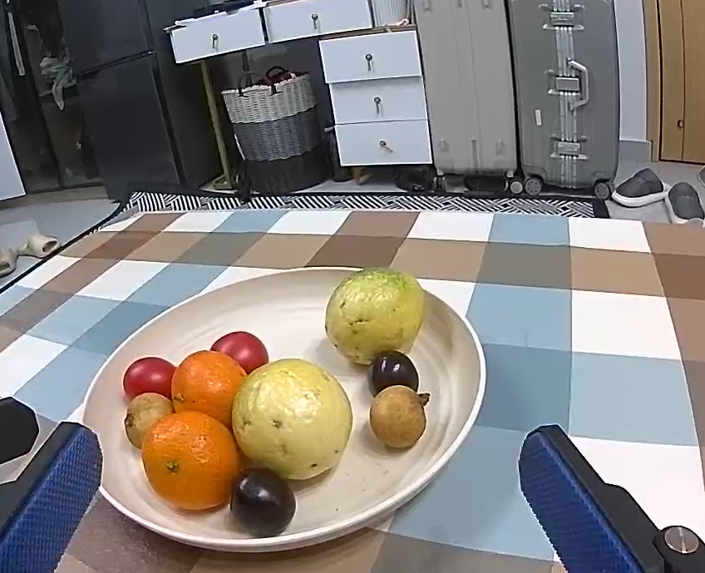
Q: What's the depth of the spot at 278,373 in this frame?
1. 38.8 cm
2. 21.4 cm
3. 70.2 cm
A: 2
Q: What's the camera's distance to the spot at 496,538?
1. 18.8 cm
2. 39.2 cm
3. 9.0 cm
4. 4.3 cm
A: 1
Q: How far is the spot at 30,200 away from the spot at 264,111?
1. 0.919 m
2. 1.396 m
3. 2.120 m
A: 3
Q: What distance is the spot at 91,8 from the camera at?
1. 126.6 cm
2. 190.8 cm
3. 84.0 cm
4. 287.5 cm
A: 2
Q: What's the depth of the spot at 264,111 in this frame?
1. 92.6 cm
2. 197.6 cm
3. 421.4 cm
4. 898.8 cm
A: 2
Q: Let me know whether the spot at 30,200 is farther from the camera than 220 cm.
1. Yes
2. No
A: 1
